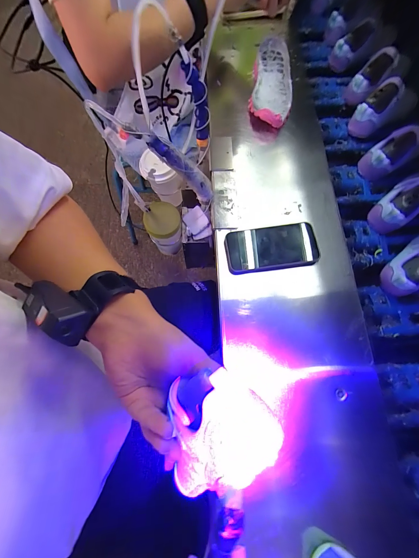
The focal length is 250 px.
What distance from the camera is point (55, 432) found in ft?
0.80

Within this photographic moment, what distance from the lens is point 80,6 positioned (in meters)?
0.35

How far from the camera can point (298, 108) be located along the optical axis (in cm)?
62.0

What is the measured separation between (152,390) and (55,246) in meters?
0.18

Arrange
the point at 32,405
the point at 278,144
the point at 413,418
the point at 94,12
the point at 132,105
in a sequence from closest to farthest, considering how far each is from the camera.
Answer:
the point at 32,405 → the point at 94,12 → the point at 413,418 → the point at 278,144 → the point at 132,105

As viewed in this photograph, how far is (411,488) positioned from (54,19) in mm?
1031

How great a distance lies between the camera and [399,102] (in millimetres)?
561

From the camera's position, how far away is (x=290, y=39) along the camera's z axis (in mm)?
699

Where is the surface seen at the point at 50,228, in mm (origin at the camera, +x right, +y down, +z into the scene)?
(-174, -56, 271)

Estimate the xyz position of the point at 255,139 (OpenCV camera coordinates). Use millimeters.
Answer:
(102, -312, 552)

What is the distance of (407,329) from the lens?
1.487 ft

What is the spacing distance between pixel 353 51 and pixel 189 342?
841 mm

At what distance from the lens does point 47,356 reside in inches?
9.44

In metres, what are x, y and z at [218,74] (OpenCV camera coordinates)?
(0.026, -0.594, 0.719)

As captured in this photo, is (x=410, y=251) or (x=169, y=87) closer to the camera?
(x=410, y=251)

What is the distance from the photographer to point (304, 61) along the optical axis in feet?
2.34

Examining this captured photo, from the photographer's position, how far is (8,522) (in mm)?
191

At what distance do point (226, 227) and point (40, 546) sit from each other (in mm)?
459

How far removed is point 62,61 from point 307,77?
23.24 inches

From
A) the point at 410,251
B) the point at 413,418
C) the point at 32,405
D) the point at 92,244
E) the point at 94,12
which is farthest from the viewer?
the point at 410,251

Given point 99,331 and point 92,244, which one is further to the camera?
point 92,244

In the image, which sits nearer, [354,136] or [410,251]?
[410,251]

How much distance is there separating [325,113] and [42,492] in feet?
2.87
